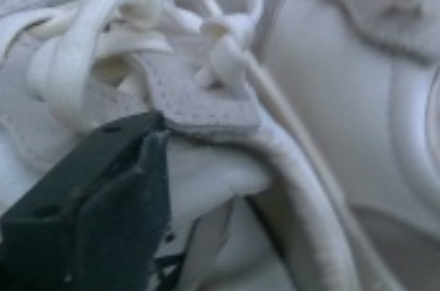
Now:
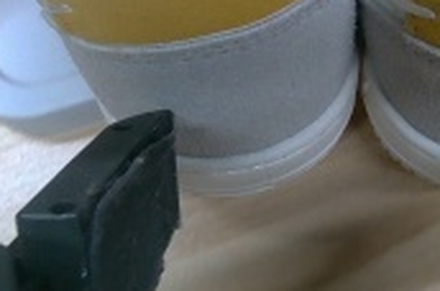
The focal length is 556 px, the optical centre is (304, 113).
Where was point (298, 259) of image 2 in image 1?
hidden
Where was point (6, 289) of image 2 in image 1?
on the gripper
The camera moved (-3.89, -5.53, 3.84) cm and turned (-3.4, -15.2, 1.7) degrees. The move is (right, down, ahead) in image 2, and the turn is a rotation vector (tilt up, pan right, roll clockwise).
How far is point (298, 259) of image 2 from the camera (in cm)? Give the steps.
Same point in image 1: hidden, so can't triangulate
Depth by eye ≈ 14.0 cm
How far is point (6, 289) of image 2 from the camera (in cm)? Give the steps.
Same point in image 1: it moves with the camera, so can't triangulate
Depth by eye ≈ 5.6 cm
